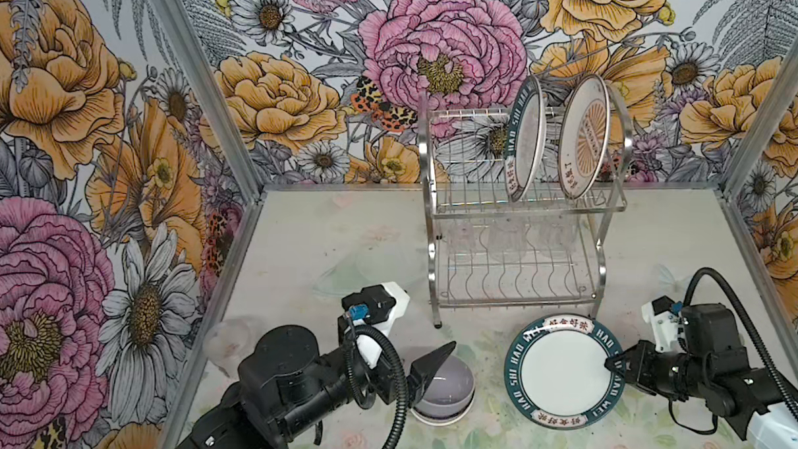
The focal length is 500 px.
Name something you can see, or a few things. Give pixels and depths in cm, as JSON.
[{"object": "pink patterned white plate", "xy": [581, 153], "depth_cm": 85.8}]
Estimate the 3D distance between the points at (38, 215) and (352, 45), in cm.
59.7
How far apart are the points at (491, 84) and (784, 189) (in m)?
0.673
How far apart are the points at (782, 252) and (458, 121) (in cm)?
76.8
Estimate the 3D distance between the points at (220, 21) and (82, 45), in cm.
28.1
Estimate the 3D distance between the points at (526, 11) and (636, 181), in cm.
55.4
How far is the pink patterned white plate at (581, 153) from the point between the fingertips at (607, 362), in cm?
35.3
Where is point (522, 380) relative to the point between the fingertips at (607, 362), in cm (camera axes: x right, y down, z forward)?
-13.8, 3.5, 1.9
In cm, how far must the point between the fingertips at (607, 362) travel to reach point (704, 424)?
18.0
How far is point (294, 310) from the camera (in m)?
1.025
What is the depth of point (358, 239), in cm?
113.7
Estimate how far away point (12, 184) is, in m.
0.617
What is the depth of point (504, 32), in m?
0.988
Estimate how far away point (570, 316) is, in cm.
88.2
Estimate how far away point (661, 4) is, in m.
0.951
